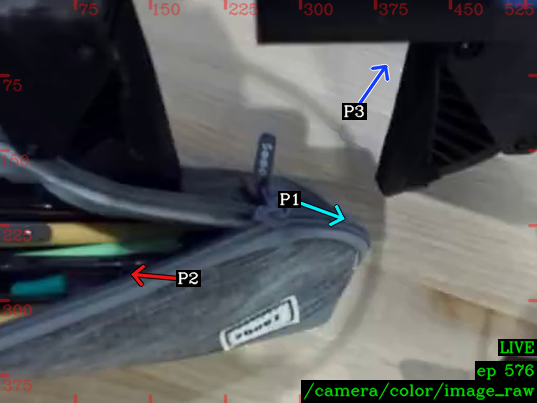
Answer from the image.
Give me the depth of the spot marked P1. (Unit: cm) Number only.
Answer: 20.8
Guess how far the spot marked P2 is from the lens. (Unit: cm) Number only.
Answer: 18.4
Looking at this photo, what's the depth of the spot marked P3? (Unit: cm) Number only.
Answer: 29.9
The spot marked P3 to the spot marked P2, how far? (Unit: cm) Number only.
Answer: 20.4
